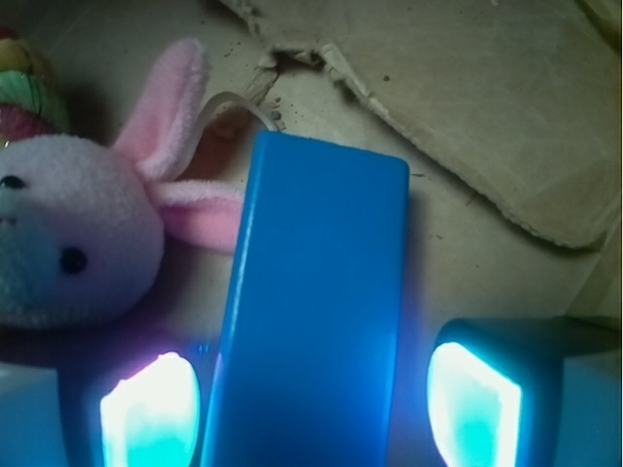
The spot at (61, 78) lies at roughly 93 mm from the camera.
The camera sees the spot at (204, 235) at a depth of 73 mm.
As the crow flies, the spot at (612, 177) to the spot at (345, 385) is 72 mm.
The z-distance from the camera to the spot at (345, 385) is 52 mm.
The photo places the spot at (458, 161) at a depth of 66 mm.
